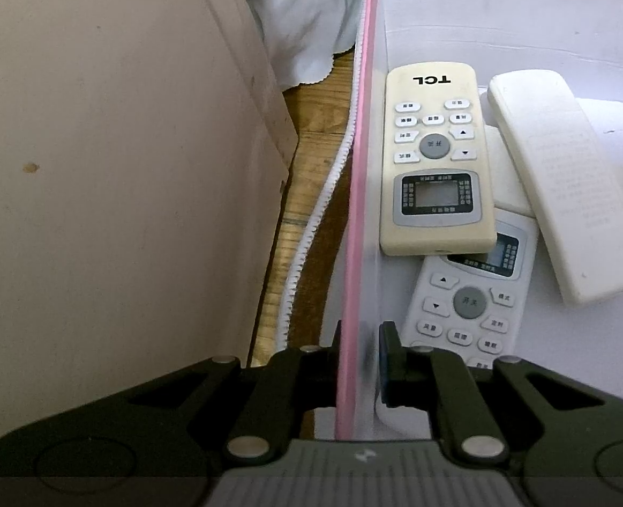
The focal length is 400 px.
Q: Give an estimate of the distance between the plain white remote at pixel column 566, row 185 and the spot at column 238, row 320. Measure in centimeters.
A: Straight-line distance, the plain white remote at pixel column 566, row 185 to the spot at column 238, row 320: 17.9 centimeters.
Q: How far does the plain white remote at pixel column 566, row 185 lie from the point of view of this shot? Measure in centimeters.
A: The distance from the camera to the plain white remote at pixel column 566, row 185 is 16.4 centimeters.
Q: The white button remote at pixel column 471, row 303 — depth? Measure in centimeters.
A: The estimated depth of the white button remote at pixel column 471, row 303 from the camera is 17.3 centimeters.
Q: How much deeper does the cream TCL remote at pixel column 436, row 163 sit in the image than the beige cardboard panel at pixel column 89, row 120? Measure in centimeters.
A: The distance from the camera to the cream TCL remote at pixel column 436, row 163 exceeds that to the beige cardboard panel at pixel column 89, row 120 by 9.3 centimeters.
Q: Which one is closer to the lens, the spot at column 458, row 189 or the spot at column 80, row 259, in this image?
A: Of the spot at column 458, row 189 and the spot at column 80, row 259, the one in front from the camera's view is the spot at column 80, row 259.
Q: How much distance separates the camera from the spot at column 238, row 320? Measure in centimeters.
A: The distance between the lens and the spot at column 238, row 320 is 20.0 centimeters.
Q: What distance separates the spot at column 315, row 207 from the camera? Measure in centimeters.
A: The spot at column 315, row 207 lies at roughly 24.1 centimeters from the camera.
Q: does the spot at column 118, row 272 exceed 20 centimeters in distance from the camera
A: No.
